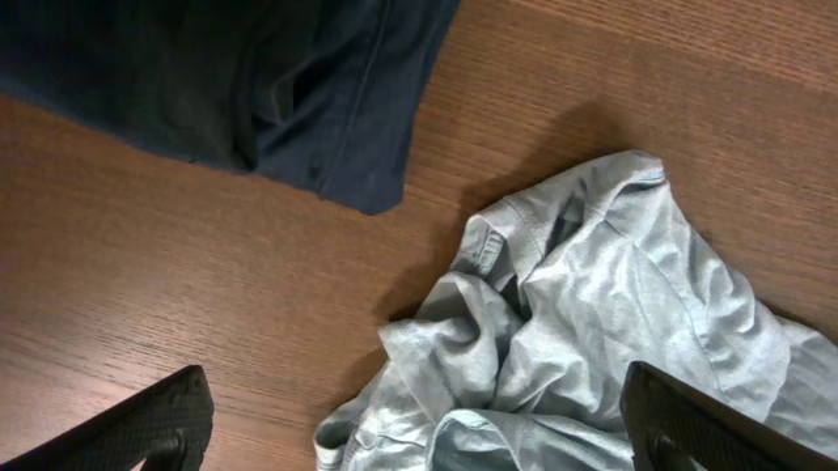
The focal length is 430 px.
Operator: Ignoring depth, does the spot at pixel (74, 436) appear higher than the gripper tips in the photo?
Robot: No.
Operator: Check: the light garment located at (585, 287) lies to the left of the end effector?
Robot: No
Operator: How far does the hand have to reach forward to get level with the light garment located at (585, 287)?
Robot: Approx. 12.9 centimeters.
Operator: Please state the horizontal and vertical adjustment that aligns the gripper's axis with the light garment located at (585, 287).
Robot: 9.3 centimeters to the right and 5.7 centimeters down.
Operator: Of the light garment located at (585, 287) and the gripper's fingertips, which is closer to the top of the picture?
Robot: The light garment located at (585, 287).
